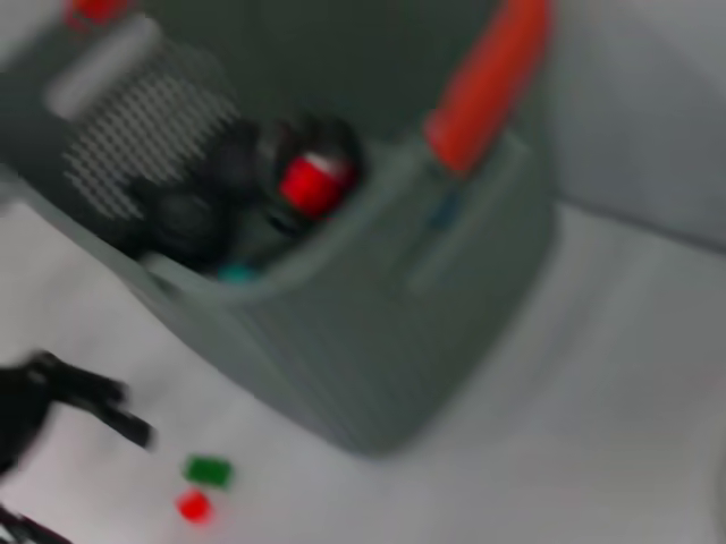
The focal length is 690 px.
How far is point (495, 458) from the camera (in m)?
0.413
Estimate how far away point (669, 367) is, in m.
0.413
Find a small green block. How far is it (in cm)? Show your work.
Position in the image: (205, 470)
Endpoints: (185, 467), (233, 475)
Span in pixels = sqrt((233 - 185)^2 + (475 - 467)^2) = 49 px
True span ≈ 3.3 cm
Depth = focal length * true span / span in pixels = 690 * 3.3 / 49 = 46.5 cm
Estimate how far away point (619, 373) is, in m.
0.420
